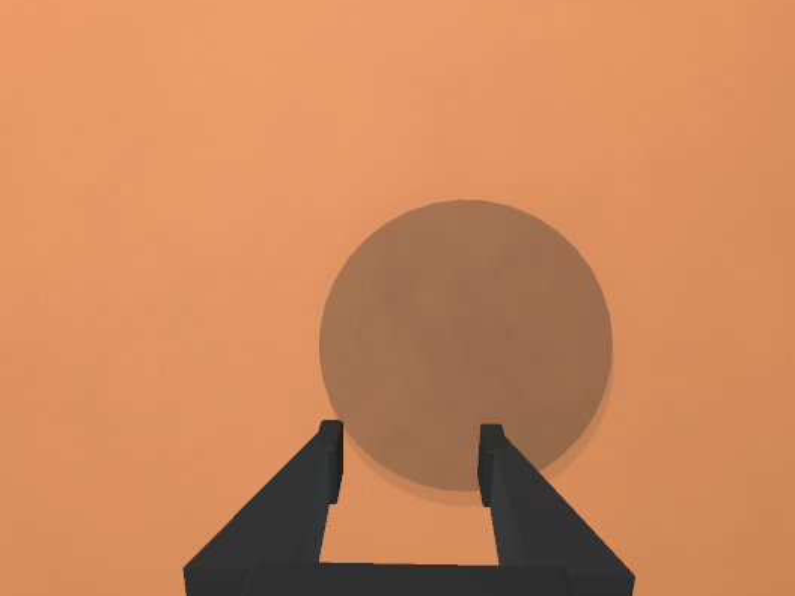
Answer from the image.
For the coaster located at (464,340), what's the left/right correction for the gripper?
Something like 1.8 cm right.
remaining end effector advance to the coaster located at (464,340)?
About 3.9 cm.
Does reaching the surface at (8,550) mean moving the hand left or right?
The surface at (8,550)? left.
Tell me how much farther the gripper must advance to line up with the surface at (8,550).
That'd be 2.7 cm.
